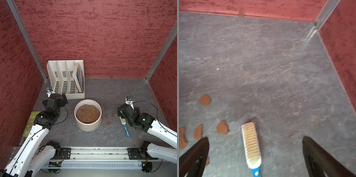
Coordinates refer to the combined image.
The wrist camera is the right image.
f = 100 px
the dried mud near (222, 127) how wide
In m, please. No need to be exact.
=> 0.03 meters
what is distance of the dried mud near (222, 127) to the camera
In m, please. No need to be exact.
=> 0.27 meters
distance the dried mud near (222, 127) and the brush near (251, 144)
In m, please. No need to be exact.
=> 0.09 meters
